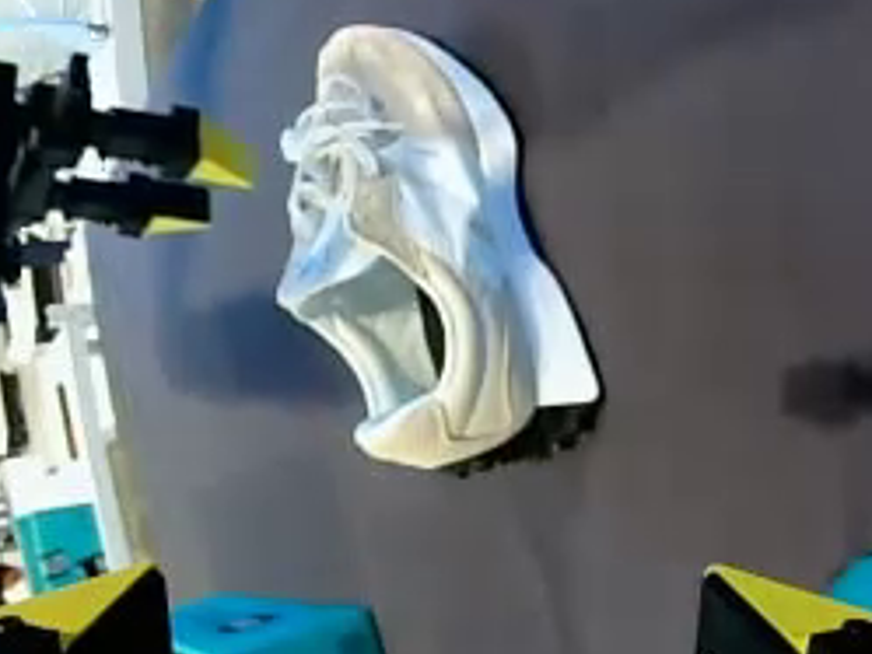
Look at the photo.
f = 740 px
Query: Would the shoe make it through a 30 cm-wide passage?
[a] Yes
[b] No
Result: a
